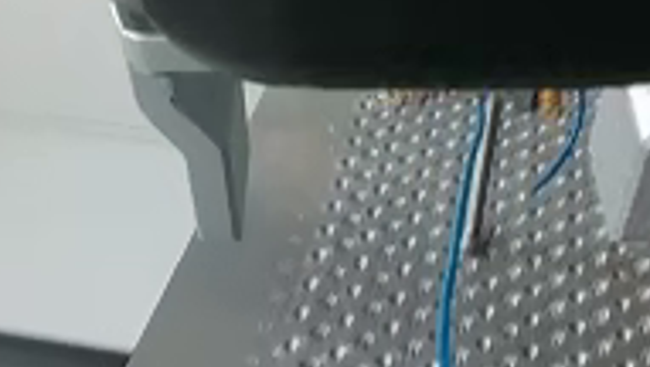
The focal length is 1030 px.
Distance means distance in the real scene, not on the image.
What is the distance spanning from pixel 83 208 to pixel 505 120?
3.597 feet

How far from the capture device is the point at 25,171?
1645 millimetres

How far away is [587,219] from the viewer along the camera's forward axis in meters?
0.517

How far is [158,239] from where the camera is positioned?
1.527 meters

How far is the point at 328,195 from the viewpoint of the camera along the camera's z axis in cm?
52.3

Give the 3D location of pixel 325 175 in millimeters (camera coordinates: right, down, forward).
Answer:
(0, -4, 538)

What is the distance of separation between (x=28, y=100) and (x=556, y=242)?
1.359 meters

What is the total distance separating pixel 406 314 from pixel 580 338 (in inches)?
2.97

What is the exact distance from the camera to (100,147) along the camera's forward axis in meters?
1.703

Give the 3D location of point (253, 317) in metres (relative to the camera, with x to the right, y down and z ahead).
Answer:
(-0.031, 0.058, 0.448)

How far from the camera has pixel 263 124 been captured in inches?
22.56

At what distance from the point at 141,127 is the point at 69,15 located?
0.705 ft

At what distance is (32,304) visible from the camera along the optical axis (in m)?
1.415

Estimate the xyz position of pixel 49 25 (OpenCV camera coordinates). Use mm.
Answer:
(-430, -247, 1617)

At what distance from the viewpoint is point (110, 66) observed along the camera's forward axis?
1636mm

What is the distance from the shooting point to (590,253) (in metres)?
0.495
